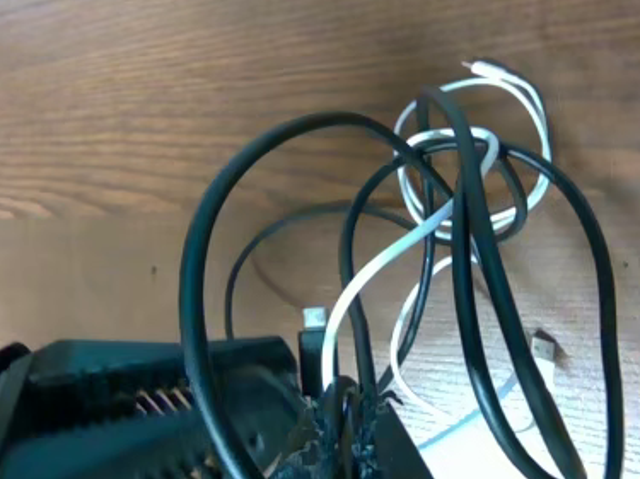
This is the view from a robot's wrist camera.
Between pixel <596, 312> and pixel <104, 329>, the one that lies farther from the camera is pixel <104, 329>.
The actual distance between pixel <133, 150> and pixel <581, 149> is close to 13.1 in.
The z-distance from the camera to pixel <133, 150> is 17.8 in.
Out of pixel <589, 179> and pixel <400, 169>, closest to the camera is pixel <589, 179>.
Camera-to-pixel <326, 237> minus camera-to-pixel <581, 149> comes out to 3.0 in.
